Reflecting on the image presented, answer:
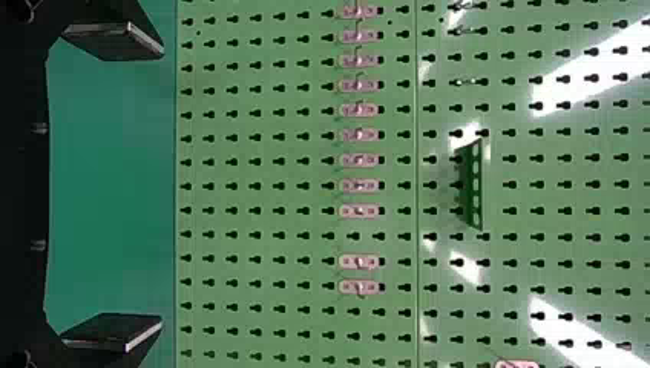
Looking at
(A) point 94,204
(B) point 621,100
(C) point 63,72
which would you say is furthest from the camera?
(B) point 621,100

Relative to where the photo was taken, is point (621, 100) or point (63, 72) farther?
point (621, 100)

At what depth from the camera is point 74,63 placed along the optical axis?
49.0 cm

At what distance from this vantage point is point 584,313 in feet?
2.016

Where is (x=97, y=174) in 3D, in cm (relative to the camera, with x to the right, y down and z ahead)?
(-37.0, -2.1, 53.0)

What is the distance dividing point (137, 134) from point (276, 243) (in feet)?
1.090

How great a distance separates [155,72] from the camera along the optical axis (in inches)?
25.45

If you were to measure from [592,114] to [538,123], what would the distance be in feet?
0.321

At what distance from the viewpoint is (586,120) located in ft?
2.025

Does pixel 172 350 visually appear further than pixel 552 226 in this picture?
Yes

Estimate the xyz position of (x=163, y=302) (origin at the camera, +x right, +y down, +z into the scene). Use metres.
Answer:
(-0.328, 0.232, 0.659)

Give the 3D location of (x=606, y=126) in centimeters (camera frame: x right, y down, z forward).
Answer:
(52.5, -11.4, 61.4)

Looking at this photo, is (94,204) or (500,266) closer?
(94,204)

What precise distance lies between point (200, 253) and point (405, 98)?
0.526 meters

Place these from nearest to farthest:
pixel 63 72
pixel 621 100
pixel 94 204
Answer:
1. pixel 63 72
2. pixel 94 204
3. pixel 621 100

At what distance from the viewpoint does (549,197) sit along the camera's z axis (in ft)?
2.043

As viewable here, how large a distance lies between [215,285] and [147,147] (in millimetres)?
307

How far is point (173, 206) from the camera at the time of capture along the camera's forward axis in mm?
695

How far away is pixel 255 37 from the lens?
68.3cm

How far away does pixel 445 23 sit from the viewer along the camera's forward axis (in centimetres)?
64.5

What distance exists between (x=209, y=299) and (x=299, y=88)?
19.04 inches

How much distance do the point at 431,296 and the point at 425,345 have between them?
9.8 centimetres

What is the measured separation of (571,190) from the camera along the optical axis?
0.618m
